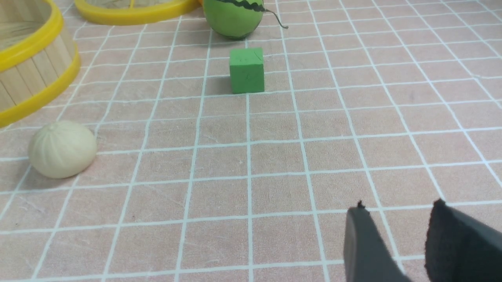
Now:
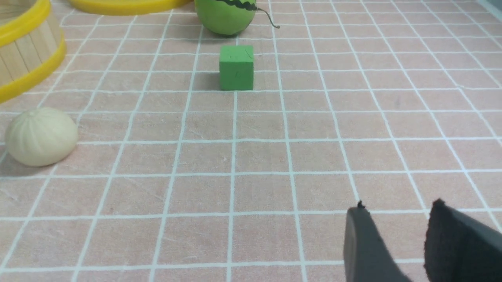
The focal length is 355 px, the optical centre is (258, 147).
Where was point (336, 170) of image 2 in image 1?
[352, 167]
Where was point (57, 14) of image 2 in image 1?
[70, 28]
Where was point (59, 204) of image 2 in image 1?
[83, 214]
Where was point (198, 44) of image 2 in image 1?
[208, 49]
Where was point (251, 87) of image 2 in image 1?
[262, 89]
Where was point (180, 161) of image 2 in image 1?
[197, 166]
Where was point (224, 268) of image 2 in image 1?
[246, 271]
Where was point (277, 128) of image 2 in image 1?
[290, 128]
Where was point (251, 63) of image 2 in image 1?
[261, 65]
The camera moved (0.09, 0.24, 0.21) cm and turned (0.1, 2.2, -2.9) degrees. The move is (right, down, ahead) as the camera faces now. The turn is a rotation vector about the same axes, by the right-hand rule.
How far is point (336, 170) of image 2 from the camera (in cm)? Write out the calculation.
Match in image 1: (352, 167)
Lens distortion: small
Without the rotation = (352, 167) rotated by (-0.1, -2.2, 2.9) degrees = (336, 172)
Disparity in y = 172 − 170 = 2 px, too small to triangulate
Depth ≈ 29.7 cm
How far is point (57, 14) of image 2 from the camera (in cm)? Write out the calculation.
Match in image 1: (70, 28)
Lens distortion: small
Without the rotation = (70, 28) rotated by (-0.1, -2.2, 2.9) degrees = (59, 16)
Disparity in x = 59 − 57 = 2 px, too small to triangulate
Depth ≈ 50.8 cm
